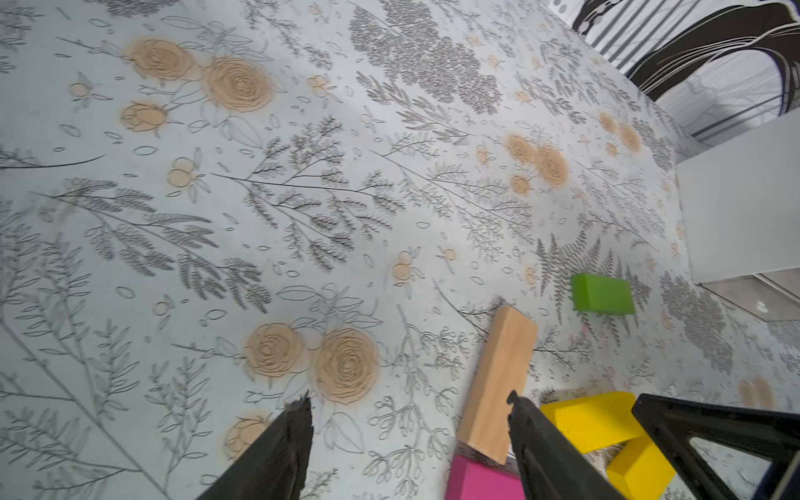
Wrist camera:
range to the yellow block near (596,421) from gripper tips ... 19.6 centimetres.
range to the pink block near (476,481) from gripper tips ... 10.5 centimetres.
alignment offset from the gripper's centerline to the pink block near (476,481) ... Right 4.1 centimetres, then down 9.3 centimetres.
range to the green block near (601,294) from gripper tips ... 22.9 centimetres.
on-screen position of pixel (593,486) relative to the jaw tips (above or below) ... Below.
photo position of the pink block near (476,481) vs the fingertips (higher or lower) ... Lower.
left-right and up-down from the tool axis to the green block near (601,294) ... Right 17.3 centimetres, then down 5.4 centimetres.
